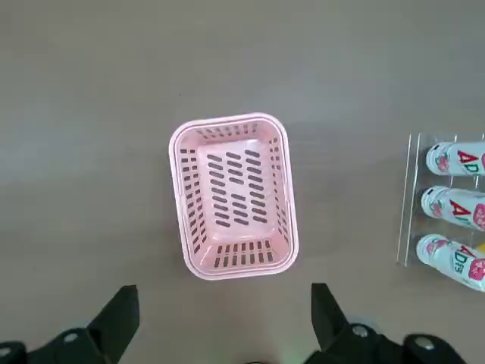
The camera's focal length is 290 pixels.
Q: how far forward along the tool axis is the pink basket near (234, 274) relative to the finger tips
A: 13.2 inches
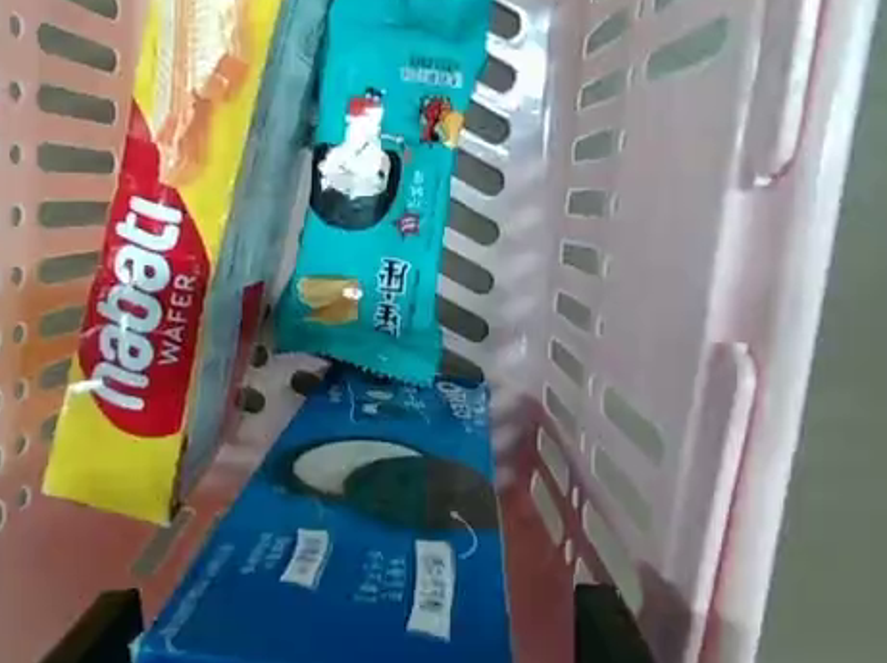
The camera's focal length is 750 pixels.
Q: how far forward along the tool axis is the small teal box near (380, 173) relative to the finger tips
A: 3.6 inches
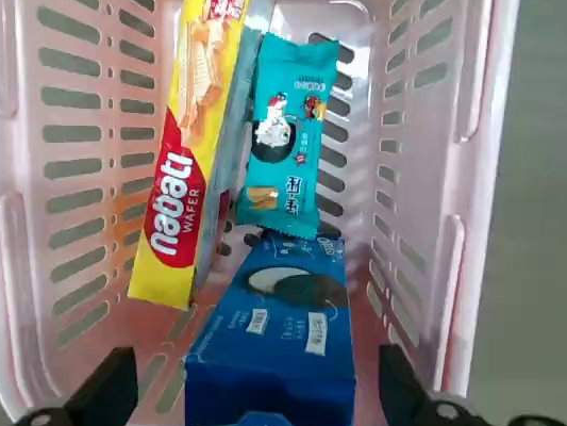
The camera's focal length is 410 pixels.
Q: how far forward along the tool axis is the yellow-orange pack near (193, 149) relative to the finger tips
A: 2.4 inches
